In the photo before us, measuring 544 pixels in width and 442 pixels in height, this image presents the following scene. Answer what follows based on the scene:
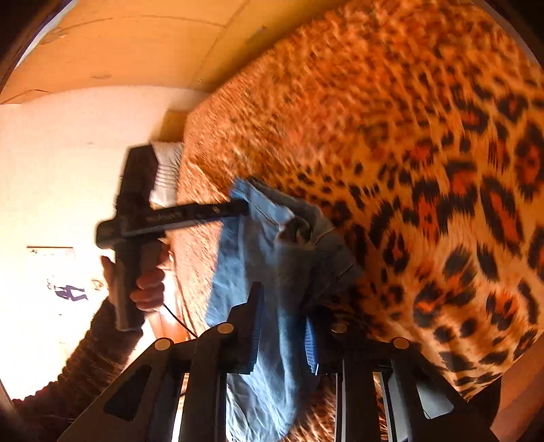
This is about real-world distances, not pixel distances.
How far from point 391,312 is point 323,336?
5.6 centimetres

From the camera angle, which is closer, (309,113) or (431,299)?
(431,299)

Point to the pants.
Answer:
[258,245]

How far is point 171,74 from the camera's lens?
0.842 m

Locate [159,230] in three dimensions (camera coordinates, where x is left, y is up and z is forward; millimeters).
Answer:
(103, 1, 165)

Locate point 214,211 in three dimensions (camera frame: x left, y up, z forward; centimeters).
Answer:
(5.6, 1.8, 18.2)

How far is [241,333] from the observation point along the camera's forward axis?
0.076 m

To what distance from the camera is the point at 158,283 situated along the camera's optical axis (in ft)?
0.598

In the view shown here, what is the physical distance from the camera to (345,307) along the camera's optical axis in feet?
0.421

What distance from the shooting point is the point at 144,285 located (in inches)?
6.73

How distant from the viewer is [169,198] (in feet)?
4.172

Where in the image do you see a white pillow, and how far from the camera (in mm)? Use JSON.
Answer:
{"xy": [167, 173], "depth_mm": 1185}

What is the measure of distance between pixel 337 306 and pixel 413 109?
133mm

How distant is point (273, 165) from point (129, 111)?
152.5cm

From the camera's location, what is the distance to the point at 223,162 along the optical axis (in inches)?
14.00

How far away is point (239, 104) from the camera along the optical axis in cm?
31.0

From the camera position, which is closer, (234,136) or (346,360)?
(346,360)

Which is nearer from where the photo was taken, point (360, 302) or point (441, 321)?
point (441, 321)

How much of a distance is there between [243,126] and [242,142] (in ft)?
0.097
